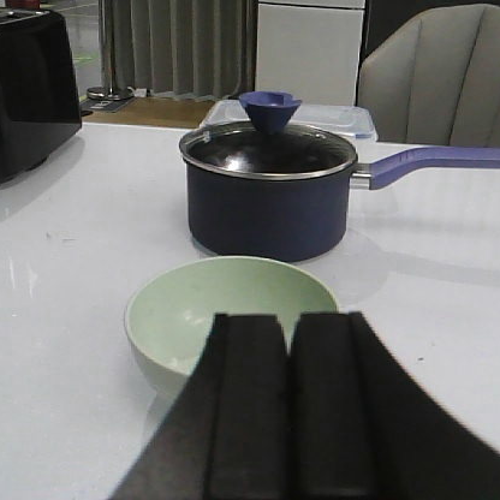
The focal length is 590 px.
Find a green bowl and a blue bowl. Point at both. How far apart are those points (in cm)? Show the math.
Green bowl: pixel (170, 314), depth ≈ 41.9 cm
Blue bowl: pixel (269, 109), depth ≈ 54.9 cm
Gap in the image plane ≈ 17.8 cm
Depth gap = 54.9 − 41.9 = 13.0 cm
Distance = √(gap in the image plane² + depth gap²) = √(17.8² + 13.0²) = 22.0 cm
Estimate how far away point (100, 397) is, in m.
0.379
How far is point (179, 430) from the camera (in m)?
0.081
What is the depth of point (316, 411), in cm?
8.8
